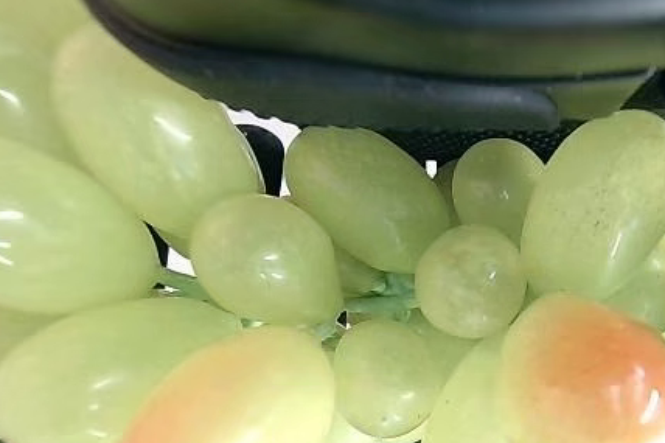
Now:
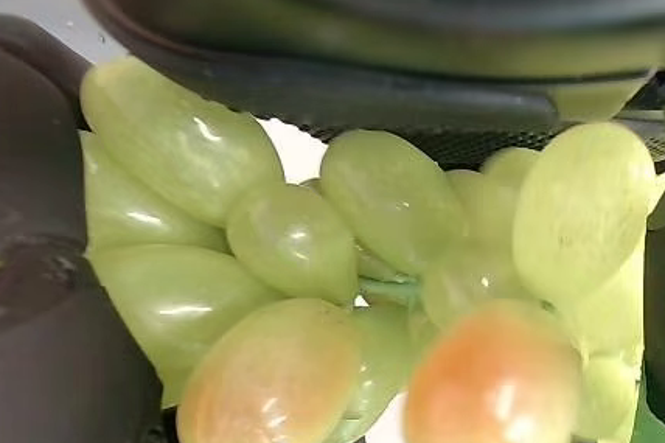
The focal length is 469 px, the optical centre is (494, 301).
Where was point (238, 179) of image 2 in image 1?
[295, 307]
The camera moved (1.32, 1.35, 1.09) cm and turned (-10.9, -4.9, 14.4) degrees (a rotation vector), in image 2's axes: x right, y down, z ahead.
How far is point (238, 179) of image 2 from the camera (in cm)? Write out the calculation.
Match in image 1: (295, 307)
Lens distortion: small
With the camera's turn undone = (295, 307) rotated by (10.9, 4.9, -14.4) degrees = (336, 263)
Shift in x = 336 - 238 = 98 px
Pixels from centre = 336 - 494 = -158 px
Depth = (focal length × move right - pixels from centre × move ahead) / shift = (469 × 1.32 - (-158) × 1.09) / 98 = (619.08 - (-172.22)) / 98 = 791.3 / 98 = 8.1 cm
